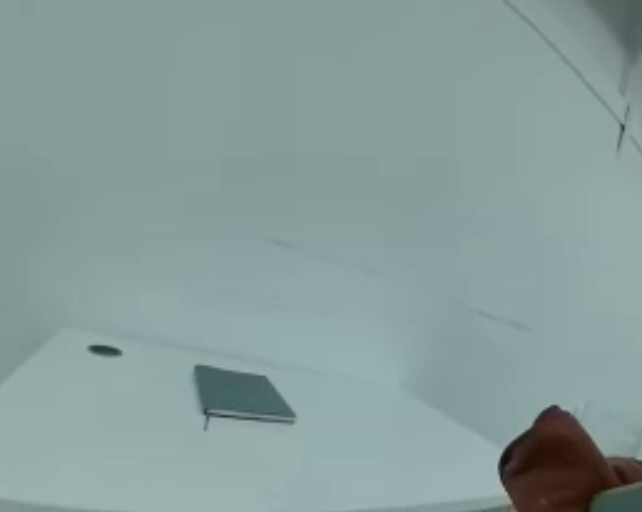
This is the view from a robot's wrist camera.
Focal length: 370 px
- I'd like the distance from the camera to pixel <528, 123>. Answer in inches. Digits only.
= 51.7
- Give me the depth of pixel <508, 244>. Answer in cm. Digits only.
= 127.6
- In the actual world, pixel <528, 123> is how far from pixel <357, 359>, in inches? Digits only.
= 43.3
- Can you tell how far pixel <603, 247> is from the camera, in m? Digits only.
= 1.484
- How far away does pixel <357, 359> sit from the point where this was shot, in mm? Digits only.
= 1084
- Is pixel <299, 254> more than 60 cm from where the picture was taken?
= yep
